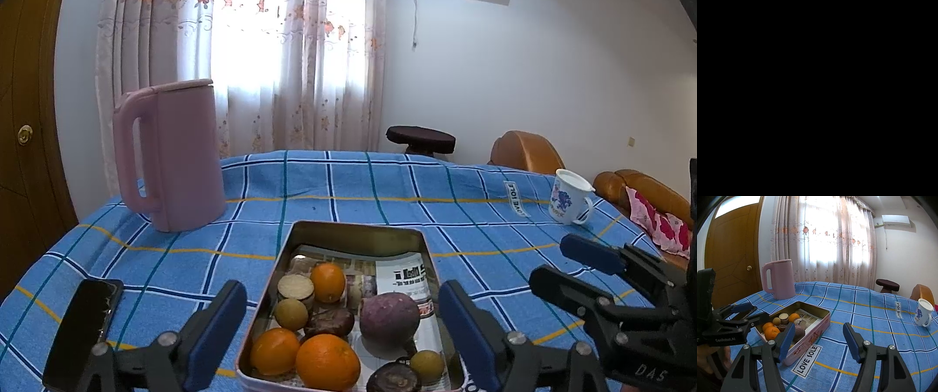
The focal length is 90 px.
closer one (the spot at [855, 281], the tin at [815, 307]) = the tin at [815, 307]
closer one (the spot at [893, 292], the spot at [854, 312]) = the spot at [854, 312]
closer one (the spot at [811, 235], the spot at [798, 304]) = the spot at [798, 304]
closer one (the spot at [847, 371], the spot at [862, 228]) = the spot at [847, 371]
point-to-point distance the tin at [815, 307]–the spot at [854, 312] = 157 millimeters
